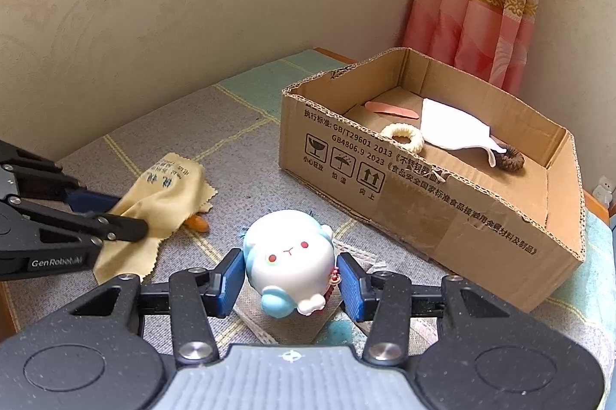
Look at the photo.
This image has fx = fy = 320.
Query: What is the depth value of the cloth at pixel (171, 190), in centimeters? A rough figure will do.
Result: 23 centimeters
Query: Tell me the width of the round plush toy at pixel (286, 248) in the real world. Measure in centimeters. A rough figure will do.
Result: 4 centimeters
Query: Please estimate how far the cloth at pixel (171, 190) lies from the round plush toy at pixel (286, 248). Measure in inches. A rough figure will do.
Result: 5 inches
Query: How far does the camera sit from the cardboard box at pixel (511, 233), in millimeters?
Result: 165 millimeters
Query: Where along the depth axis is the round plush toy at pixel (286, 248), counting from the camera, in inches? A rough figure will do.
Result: 5 inches
